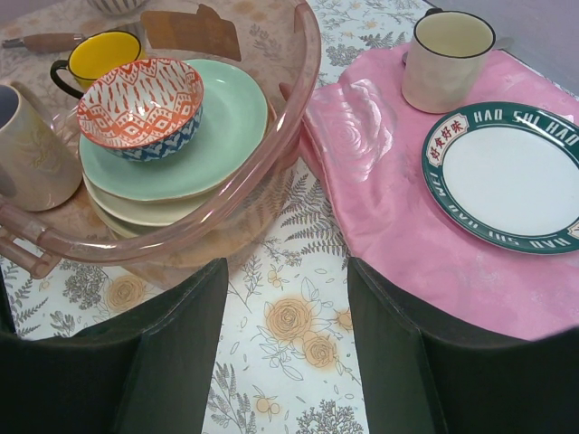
To look directly at the yellow mug, should a person sharing the camera's viewpoint turn right or left? left
From the camera's view, to sweep the yellow mug away from the gripper, do you sweep to the left? yes
